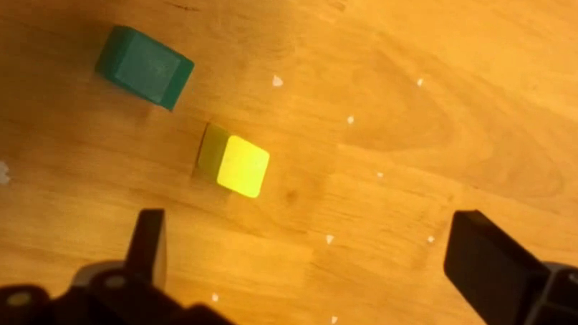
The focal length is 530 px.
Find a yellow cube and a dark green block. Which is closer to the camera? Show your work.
Yellow cube: pixel (232, 163), depth ≈ 29.5 cm
Dark green block: pixel (140, 65), depth ≈ 25.1 cm
Comparison: 25.1 < 29.5
Closer to the camera: dark green block
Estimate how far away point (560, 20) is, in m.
0.390
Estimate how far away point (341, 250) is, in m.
0.384
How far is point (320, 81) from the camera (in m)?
0.336
